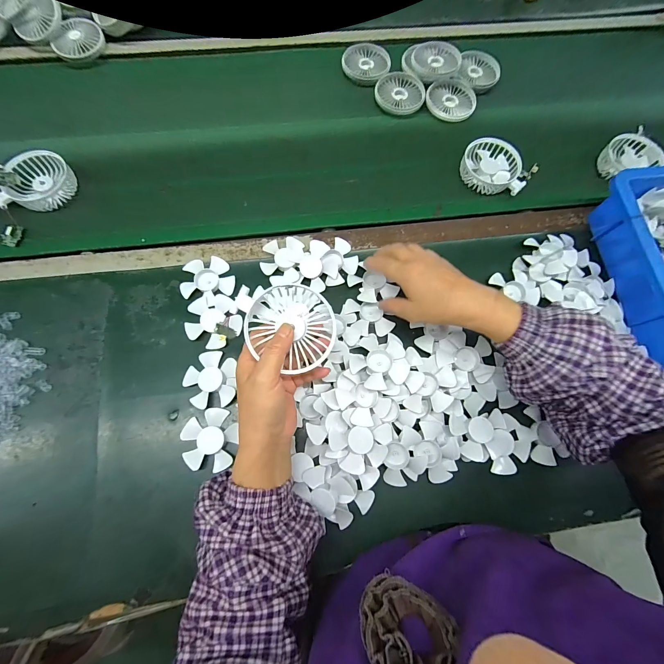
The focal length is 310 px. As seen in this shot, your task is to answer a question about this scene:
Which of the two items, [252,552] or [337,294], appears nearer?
[252,552]

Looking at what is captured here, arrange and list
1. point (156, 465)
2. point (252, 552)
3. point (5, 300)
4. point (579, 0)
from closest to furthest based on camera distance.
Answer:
point (252, 552) → point (156, 465) → point (5, 300) → point (579, 0)

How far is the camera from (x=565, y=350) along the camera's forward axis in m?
0.292

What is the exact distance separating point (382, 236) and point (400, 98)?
0.301 m

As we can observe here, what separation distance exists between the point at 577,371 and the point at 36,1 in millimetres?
1047

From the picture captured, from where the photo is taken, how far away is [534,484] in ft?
1.455

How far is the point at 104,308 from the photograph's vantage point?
0.432m

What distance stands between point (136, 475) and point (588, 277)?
677mm

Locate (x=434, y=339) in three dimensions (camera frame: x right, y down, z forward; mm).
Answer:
(141, 11, 430)

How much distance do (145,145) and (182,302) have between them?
0.305 metres

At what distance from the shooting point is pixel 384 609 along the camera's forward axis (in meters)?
0.232

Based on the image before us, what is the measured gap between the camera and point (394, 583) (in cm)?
25.4

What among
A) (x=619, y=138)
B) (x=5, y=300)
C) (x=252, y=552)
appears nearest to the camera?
(x=252, y=552)

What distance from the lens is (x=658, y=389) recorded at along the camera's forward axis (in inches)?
10.78

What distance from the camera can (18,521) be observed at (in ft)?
1.178

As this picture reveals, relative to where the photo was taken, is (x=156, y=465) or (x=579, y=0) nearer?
(x=156, y=465)

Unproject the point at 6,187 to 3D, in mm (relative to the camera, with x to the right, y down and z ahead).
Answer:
(-485, -215, 467)

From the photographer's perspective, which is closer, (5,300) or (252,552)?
(252,552)

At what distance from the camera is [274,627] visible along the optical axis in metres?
0.272

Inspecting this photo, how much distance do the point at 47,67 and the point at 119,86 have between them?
0.128 metres

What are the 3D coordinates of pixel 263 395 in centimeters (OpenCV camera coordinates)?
(-6.4, 5.9, 28.9)

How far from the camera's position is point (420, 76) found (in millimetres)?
582

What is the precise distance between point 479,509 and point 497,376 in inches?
6.65
